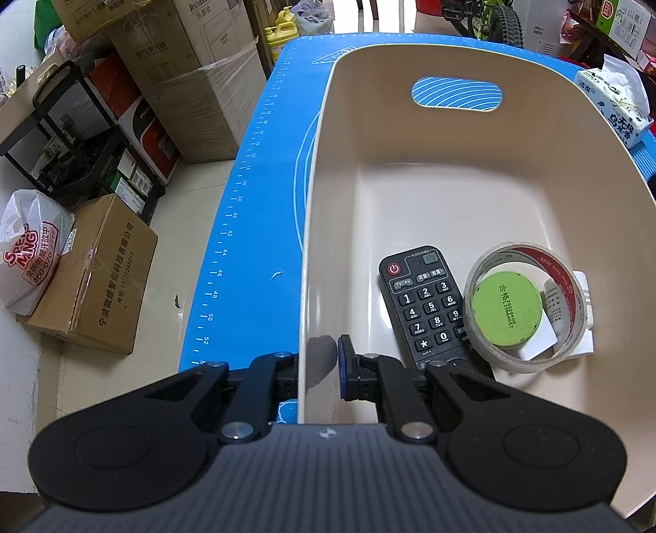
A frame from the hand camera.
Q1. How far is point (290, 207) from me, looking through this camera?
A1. Approx. 272 mm

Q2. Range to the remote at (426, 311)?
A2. Approx. 194 mm

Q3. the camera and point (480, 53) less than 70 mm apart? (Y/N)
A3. N

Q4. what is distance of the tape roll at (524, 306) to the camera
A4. Approx. 167 mm

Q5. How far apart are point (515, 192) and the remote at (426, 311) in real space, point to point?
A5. Approx. 160 mm

